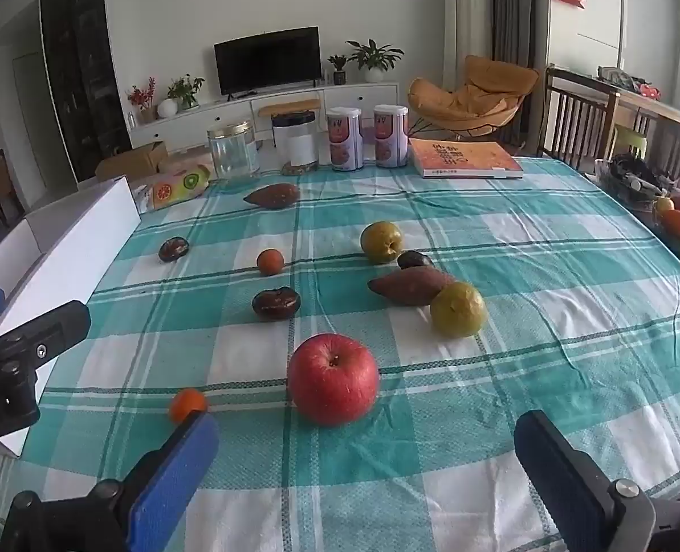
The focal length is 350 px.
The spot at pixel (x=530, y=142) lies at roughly 2192 millimetres from the camera.
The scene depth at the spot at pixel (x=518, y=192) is 557 millimetres.
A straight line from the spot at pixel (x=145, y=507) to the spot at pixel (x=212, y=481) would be 194 millimetres long.
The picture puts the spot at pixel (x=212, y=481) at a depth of 219 millimetres.
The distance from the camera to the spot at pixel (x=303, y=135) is 631 millimetres.
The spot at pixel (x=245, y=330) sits 347 millimetres from the camera.
